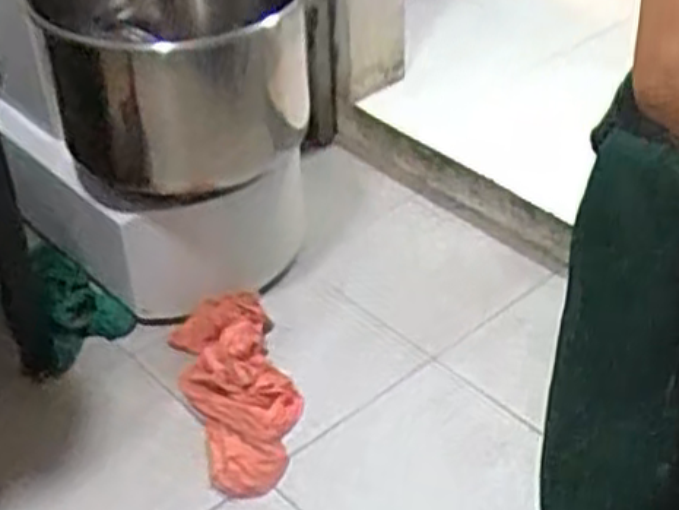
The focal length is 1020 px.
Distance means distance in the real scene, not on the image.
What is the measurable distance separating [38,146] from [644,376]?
4.806ft

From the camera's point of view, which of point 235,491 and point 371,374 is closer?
point 235,491

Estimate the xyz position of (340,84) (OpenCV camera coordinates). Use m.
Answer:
(0.004, -0.402, 2.404)

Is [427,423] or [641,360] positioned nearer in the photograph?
[641,360]

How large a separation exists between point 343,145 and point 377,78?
0.211 metres

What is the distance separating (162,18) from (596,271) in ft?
4.699

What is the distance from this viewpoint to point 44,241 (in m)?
2.077

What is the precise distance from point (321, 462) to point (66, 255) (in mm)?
714

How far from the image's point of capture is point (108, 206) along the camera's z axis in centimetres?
177.9

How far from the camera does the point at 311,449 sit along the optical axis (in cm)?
169.5

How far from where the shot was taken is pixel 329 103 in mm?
2392

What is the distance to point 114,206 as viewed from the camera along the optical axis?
1774 millimetres

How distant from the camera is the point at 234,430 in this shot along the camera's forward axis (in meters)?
1.701

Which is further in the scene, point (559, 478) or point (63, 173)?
point (63, 173)

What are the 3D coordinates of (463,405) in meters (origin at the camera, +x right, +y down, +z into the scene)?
(0.218, 0.265, 1.774)

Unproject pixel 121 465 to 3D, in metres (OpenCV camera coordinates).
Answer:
(-0.364, 0.353, 1.726)

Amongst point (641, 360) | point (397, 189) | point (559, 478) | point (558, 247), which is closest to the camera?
point (641, 360)

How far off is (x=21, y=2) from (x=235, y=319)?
67.9cm

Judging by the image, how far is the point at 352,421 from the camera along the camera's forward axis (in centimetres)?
171.8

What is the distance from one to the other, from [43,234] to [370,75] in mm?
846

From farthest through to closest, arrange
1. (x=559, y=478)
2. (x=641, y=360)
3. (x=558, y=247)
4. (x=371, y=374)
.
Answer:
(x=558, y=247), (x=371, y=374), (x=559, y=478), (x=641, y=360)

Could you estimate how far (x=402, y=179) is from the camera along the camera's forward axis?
224.8 cm

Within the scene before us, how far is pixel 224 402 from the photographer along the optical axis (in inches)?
68.42
